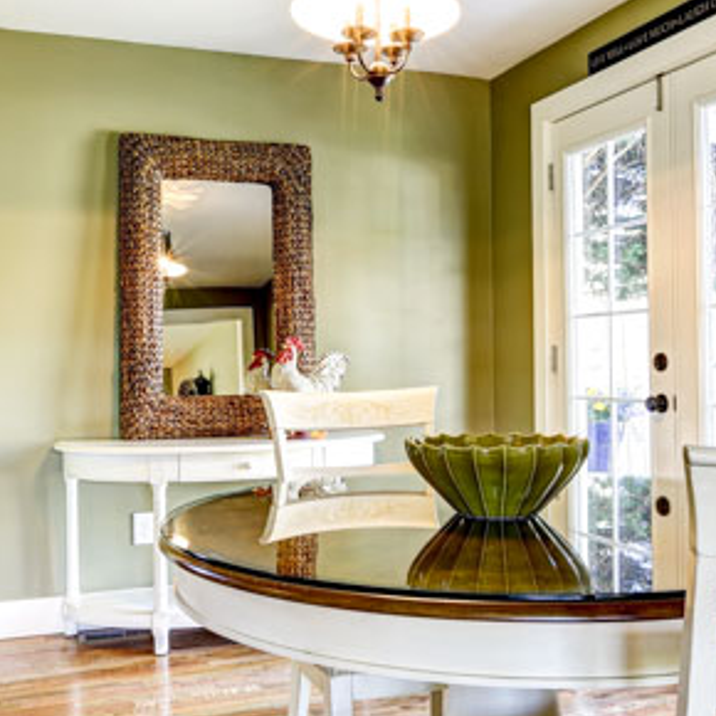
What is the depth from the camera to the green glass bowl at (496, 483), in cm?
149.2
